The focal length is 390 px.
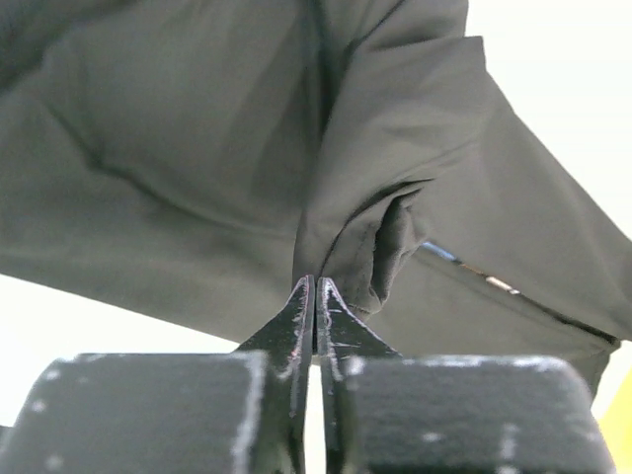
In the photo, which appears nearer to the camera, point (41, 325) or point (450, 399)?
point (450, 399)

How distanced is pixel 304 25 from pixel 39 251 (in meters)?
0.161

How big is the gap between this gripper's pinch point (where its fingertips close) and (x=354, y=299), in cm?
2.9

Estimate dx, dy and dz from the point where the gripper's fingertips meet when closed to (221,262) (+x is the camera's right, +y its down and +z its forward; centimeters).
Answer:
(-4.9, -0.6, 5.3)

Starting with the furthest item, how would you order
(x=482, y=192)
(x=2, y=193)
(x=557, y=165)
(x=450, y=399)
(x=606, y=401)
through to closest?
(x=606, y=401) > (x=557, y=165) > (x=482, y=192) > (x=2, y=193) > (x=450, y=399)

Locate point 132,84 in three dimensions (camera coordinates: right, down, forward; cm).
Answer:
(-8.0, -6.7, 16.4)

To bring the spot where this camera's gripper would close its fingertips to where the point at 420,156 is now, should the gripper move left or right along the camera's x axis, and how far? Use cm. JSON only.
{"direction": "right", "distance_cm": 5.5}

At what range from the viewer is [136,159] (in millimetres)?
169

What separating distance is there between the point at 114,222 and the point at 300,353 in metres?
0.126

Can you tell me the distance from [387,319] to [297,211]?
0.113 m

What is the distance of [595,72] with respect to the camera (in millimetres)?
327

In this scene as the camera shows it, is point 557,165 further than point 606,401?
No

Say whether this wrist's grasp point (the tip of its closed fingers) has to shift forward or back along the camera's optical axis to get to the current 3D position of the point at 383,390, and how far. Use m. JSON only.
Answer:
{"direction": "back", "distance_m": 0.117}

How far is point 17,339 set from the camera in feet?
0.575

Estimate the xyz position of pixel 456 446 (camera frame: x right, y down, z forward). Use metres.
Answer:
(0.011, 0.016, 0.030)

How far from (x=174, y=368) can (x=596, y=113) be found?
1.394ft

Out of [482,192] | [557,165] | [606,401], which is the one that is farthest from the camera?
[606,401]

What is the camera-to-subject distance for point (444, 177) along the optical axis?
0.260m

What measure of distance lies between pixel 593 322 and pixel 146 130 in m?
0.466

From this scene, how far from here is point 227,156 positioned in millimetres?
192

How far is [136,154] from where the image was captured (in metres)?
0.169

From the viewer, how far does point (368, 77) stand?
18.2 centimetres

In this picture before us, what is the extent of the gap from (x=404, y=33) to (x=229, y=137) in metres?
0.101

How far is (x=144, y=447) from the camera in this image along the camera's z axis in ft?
0.098

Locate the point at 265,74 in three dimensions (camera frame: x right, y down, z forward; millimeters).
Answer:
(-27, -83, 192)

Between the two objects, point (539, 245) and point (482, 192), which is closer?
point (482, 192)

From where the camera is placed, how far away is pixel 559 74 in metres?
0.305
